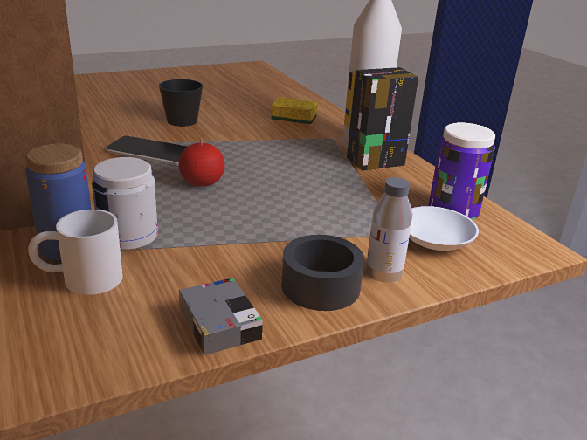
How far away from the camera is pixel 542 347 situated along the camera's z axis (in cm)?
204.0

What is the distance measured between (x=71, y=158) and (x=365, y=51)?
0.584m

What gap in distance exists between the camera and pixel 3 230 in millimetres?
859

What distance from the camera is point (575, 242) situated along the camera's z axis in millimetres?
2494

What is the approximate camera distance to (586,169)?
235.9 cm

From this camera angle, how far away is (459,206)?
93.4 centimetres

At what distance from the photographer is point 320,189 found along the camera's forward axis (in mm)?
1030

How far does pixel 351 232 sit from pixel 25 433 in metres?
0.513

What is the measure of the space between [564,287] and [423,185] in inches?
61.93

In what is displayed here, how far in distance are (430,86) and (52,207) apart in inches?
72.64

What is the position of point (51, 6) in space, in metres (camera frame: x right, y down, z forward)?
(-0.302, -0.267, 0.751)

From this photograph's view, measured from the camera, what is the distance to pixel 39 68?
2.556 feet

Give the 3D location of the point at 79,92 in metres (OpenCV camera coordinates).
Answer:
(-0.504, -0.300, 1.419)

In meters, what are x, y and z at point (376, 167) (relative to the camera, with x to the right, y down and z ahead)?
(0.152, -0.098, 1.116)

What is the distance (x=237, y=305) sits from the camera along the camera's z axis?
0.689 m

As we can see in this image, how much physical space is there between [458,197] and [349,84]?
348 millimetres

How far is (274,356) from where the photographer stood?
674mm

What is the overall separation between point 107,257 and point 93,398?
0.190m
